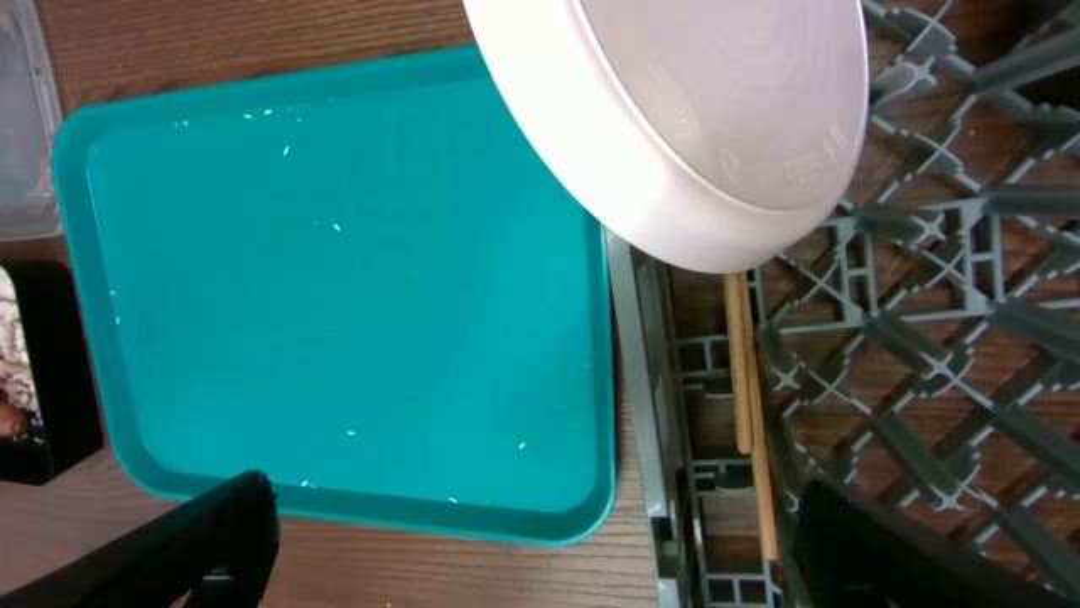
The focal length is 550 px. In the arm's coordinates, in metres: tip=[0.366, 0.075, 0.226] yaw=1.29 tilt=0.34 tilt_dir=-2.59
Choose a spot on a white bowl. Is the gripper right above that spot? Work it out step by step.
White bowl: pixel (677, 117)
Spot straight below the gripper: (621, 326)
Error right in the image ≈ 0.019 m
Error up in the image ≈ 0.072 m
Image right, in the arm's axes = (cos(yaw), sin(yaw)) = (cos(1.29), sin(1.29)) = (0.277, 0.961)
Image up, in the arm's axes = (-sin(yaw), cos(yaw)) = (-0.961, 0.277)
Move = error right · image right + error up · image up = 0.019 · (0.277, 0.961) + 0.072 · (-0.961, 0.277) = (-0.064, 0.038) m
Target = tip + move = (0.366, 0.075) + (-0.064, 0.038) = (0.302, 0.113) m
Length of the move = √((-0.064)² + 0.038²) = 0.074 m
Lined up (within 0.02 m)? 0.074 ≥ 0.02, so no
